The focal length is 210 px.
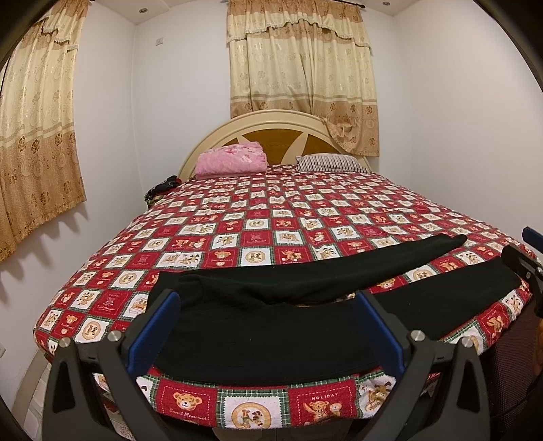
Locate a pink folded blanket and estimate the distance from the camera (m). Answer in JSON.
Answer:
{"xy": [230, 159], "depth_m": 1.505}

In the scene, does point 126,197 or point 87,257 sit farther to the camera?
point 126,197

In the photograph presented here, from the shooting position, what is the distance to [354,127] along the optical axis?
170.8cm

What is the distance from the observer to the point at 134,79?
138.3cm

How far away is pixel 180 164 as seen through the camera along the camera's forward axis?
6.080 feet

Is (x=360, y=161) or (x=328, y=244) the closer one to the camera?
(x=328, y=244)

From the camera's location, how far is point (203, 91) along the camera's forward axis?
5.168 feet

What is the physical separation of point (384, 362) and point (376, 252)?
0.449 m

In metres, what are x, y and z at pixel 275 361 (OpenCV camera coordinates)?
(0.012, 0.178, 0.256)

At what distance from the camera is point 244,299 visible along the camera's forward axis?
0.356 m

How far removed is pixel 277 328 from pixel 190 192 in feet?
3.652

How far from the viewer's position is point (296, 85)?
159.8 cm

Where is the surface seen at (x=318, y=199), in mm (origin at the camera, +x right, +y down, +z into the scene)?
(231, -157, 910)

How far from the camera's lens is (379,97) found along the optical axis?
158.3 centimetres

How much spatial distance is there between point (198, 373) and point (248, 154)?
1.556 metres

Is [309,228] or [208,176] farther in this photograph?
[208,176]

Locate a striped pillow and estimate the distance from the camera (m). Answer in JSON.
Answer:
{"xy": [329, 163], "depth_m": 1.583}

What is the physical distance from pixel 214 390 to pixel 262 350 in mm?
94

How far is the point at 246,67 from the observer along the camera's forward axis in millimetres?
1469
